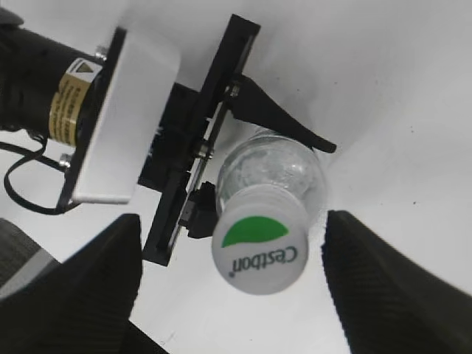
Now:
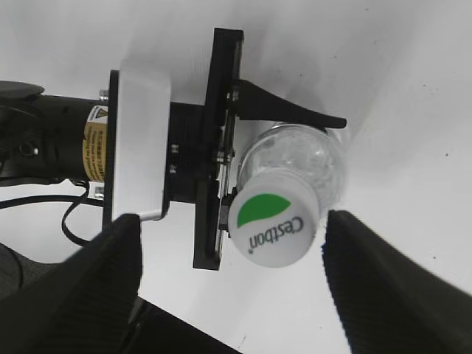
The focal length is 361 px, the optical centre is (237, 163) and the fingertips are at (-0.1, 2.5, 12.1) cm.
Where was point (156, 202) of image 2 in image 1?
[128, 186]
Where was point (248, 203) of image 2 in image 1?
[241, 223]
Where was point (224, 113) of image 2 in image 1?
[216, 106]
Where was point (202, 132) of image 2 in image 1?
[190, 120]
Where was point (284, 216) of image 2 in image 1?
[278, 243]
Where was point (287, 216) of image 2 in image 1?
[281, 244]
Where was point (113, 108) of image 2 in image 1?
[108, 71]
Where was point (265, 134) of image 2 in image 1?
[257, 141]
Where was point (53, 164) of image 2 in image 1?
[13, 110]
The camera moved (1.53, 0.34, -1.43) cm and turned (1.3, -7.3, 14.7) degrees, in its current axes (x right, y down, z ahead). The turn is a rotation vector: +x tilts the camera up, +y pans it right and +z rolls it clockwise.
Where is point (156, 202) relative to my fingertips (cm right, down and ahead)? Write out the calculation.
Same point in image 1: (128, 186)
Lens distortion: small
With the camera's turn undone = (128, 186) rotated by (-1.3, 7.3, -14.7) degrees = (186, 214)
Parallax in x = 186 - 156 = 30 px
Pixels from centre = 186 - 237 = -51 px
Depth = (focal length * move right - pixels from centre * move ahead) / parallax = (361 * 1.53 - (-51) * (-1.43)) / 30 = (552.33 - 72.93) / 30 = 479.4 / 30 = 16.0 cm
Right of the camera = (x - centre x) * depth / focal length = (156 - 237) * 16.0 / 361 = -3.6 cm
Down from the camera = (y - centre y) * depth / focal length = (202 - 163) * 16.0 / 361 = 1.7 cm
From the fingertips = (right, down, depth) - fingertips = (-3.6, 1.7, 16.0) - (-0.1, 2.5, 12.1) = (-3.5, -0.8, 3.9) cm
If I closed now, would that point be between the fingertips? no
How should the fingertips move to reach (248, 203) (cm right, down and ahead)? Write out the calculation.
Same point in image 1: (241, 223)
Lens distortion: small
With the camera's turn undone = (241, 223) rotated by (-1.3, 7.3, -14.7) degrees = (303, 223)
Parallax in x = 303 - 248 = 55 px
Pixels from centre = 303 - 237 = 66 px
Depth = (focal length * move right - pixels from centre * move ahead) / parallax = (361 * 1.53 - 66 * (-1.43)) / 55 = (552.33 - (-94.38)) / 55 = 646.71 / 55 = 11.8 cm
Right of the camera = (x - centre x) * depth / focal length = (248 - 237) * 11.8 / 361 = 0.4 cm
Down from the camera = (y - centre y) * depth / focal length = (203 - 163) * 11.8 / 361 = 1.3 cm
From the fingertips = (right, down, depth) - fingertips = (0.4, 1.3, 11.8) - (-0.1, 2.5, 12.1) = (0.5, -1.2, -0.3) cm
If I closed now, would that point be between the fingertips? maybe
